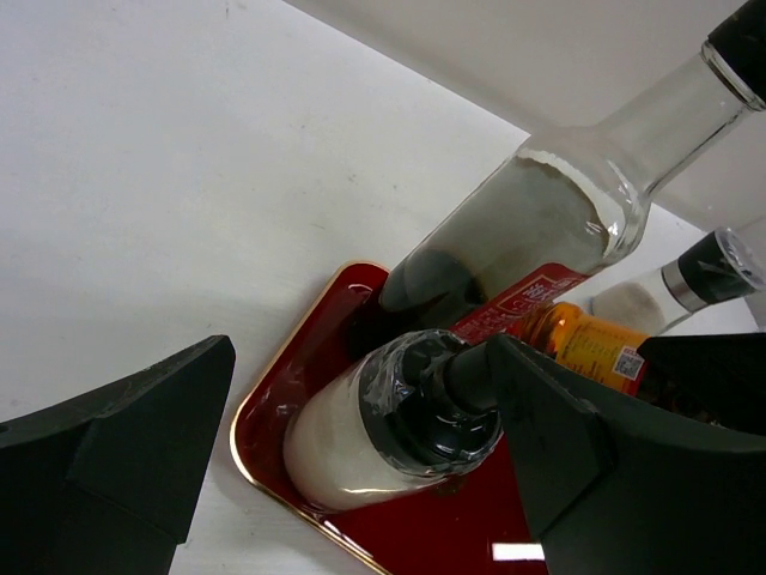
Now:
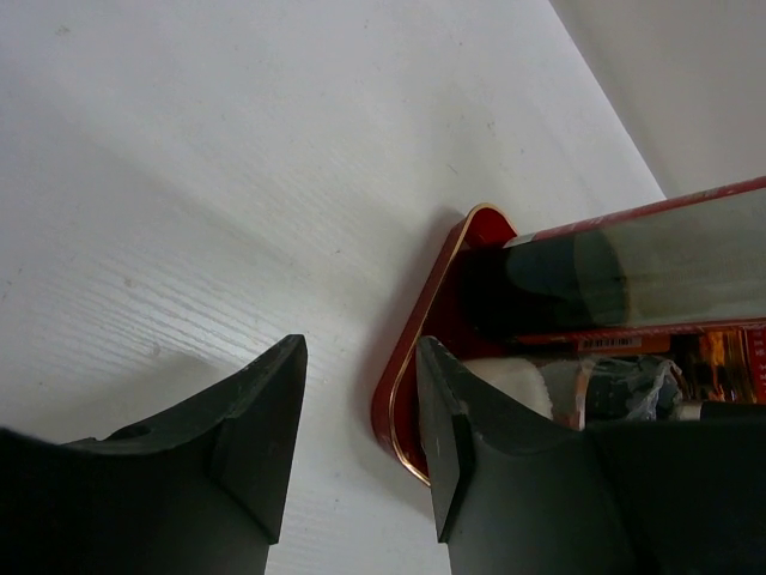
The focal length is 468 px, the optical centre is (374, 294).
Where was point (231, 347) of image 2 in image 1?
hidden
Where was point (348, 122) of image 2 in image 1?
[198, 226]
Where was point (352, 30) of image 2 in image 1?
[187, 157]
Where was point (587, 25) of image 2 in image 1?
[437, 63]
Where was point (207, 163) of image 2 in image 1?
[70, 299]
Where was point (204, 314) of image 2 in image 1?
hidden
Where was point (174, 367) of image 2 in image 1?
hidden
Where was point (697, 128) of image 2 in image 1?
[580, 101]
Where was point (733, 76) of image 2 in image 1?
[579, 50]
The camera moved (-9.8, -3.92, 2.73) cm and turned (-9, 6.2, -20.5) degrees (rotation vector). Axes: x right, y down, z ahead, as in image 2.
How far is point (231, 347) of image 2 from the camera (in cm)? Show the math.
Same point in image 1: hidden, so can't triangulate
Estimated depth ≈ 18.3 cm
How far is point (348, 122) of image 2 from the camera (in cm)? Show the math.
Same point in image 1: (198, 226)
Lens distortion: small
Corrected for the turn = (198, 226) rotated by (9, -6.2, 20.5) degrees = (181, 71)
Disparity in x = 181 - 348 = -167 px
Pixels from centre = 181 - 374 = -193 px
Depth = (focal length * move right - pixels from centre * move ahead) / disparity = (468 * (-9.8) - (-193) * 2.73) / (-167) = (-4586.4 - (-526.89)) / (-167) = -4059.51 / (-167) = 24.3 cm
